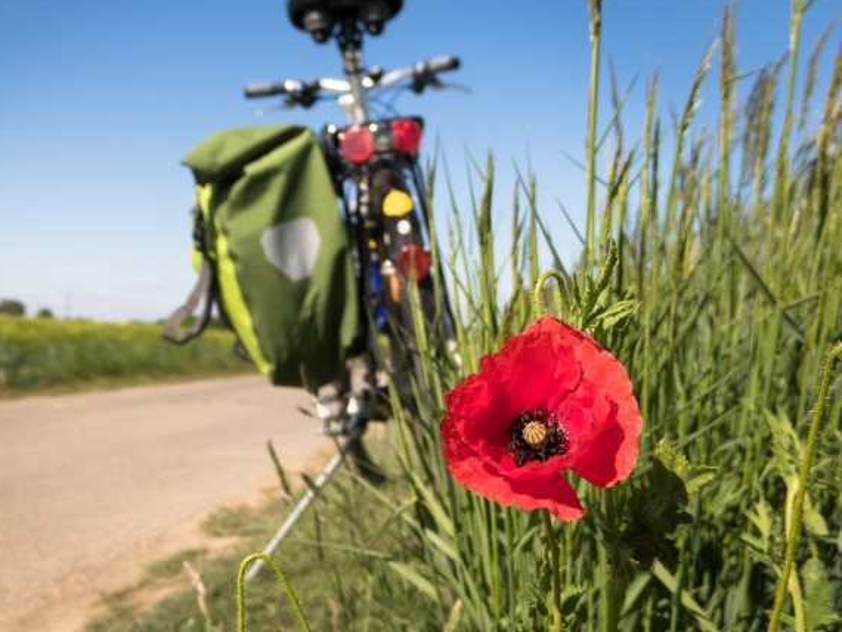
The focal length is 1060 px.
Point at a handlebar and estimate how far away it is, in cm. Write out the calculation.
Pixel: (368, 80)
Edges: (245, 96), (460, 65)
Size in the image = √((460 - 245)² + (96 - 65)²) = 217 px
Real size ≈ 46.7 cm
Distance = focal length · real size / size in the image = 1060 · 46.7 / 217 = 228.1 cm
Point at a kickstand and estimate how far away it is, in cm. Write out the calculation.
Pixel: (305, 502)
Edges: (245, 582), (361, 428)
Size in the image = √((361 - 245)² + (582 - 428)²) = 193 px
Real size ≈ 31.0 cm
Distance = focal length · real size / size in the image = 1060 · 31.0 / 193 = 170.3 cm
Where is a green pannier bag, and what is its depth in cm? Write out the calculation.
Pixel: (274, 253)
Edges: (244, 129), (303, 386)
Size in the image = √((303 - 244)² + (386 - 129)²) = 264 px
Real size ≈ 43.7 cm
Distance = focal length · real size / size in the image = 1060 · 43.7 / 264 = 175.5 cm
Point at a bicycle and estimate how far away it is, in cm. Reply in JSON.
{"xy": [370, 204], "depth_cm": 189.5}
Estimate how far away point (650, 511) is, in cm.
87.1
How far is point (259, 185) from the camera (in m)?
1.74
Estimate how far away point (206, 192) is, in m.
1.74
